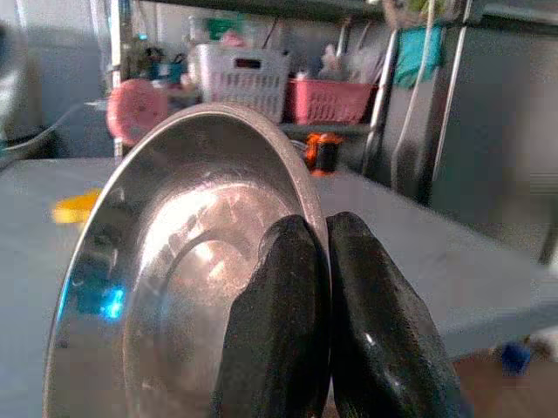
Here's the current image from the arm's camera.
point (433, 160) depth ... 96.5 centimetres
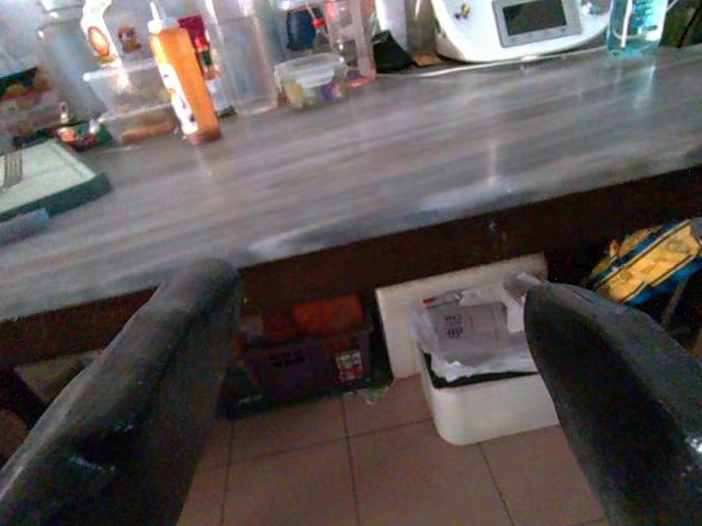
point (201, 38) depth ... 73.7 centimetres
